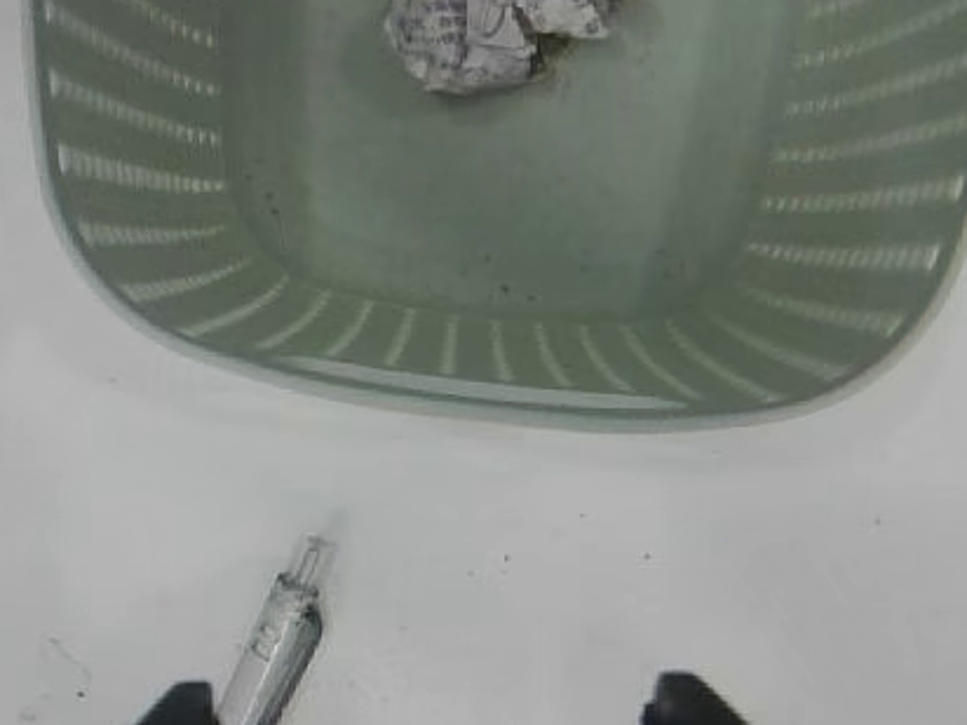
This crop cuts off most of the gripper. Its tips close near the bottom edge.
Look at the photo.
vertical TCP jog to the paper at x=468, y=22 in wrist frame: 5.8 centimetres up.
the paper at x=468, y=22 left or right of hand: Right.
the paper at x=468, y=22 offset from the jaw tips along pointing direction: 16.1 centimetres.
